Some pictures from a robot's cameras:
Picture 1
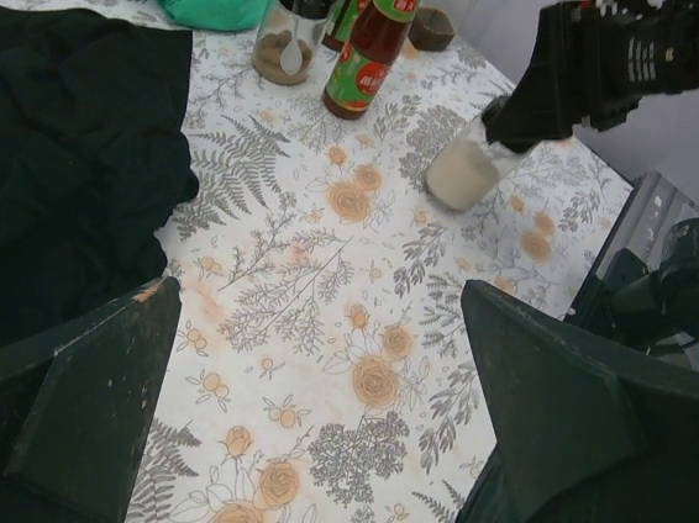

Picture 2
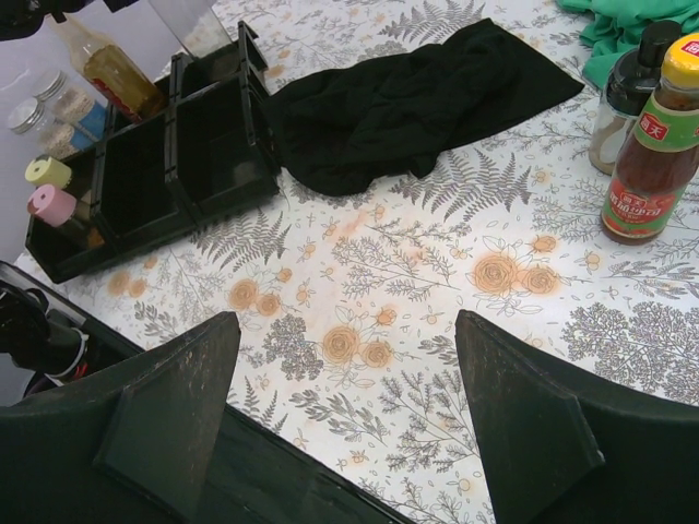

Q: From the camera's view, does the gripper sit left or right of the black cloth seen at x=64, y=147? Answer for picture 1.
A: right
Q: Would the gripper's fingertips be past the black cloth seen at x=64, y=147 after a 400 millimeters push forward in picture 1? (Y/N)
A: Y
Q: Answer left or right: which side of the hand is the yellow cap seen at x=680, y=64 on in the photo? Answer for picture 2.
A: right
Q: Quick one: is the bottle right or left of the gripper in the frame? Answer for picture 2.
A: right
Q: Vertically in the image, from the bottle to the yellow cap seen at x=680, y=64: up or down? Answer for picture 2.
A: up
